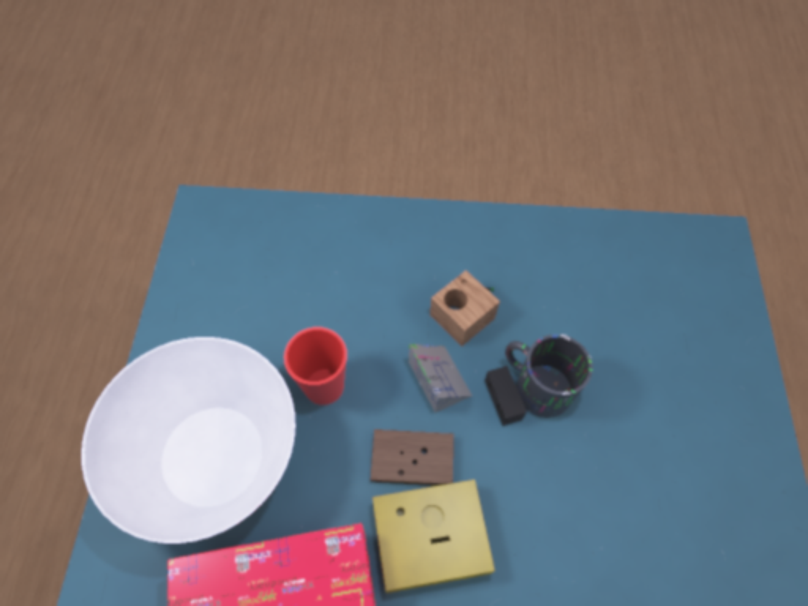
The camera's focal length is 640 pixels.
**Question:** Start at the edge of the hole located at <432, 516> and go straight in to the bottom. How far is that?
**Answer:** 0.6cm.

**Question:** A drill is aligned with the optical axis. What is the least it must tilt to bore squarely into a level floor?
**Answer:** 28 deg.

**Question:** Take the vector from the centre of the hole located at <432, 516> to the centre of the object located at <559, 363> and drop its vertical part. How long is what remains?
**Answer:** 21.8cm.

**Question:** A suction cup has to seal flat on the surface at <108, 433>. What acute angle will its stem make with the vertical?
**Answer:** 66 deg.

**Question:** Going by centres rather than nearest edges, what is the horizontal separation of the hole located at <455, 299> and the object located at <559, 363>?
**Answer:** 15.4cm.

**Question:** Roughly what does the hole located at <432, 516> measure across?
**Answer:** 2.6cm.

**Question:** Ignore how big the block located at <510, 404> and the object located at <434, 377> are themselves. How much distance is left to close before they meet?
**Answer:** 2.1cm.

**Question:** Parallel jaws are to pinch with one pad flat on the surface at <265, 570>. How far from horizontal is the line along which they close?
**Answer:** 90 deg.

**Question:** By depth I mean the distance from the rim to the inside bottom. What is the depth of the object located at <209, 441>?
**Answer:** 9.5cm.

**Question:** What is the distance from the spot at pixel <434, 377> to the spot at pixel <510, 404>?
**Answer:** 9.7cm.

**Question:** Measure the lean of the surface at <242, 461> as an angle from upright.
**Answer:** 90 deg.

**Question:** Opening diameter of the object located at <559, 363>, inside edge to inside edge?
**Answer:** 6.8cm.

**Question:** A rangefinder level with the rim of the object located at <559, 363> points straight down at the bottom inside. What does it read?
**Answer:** 8.3cm.

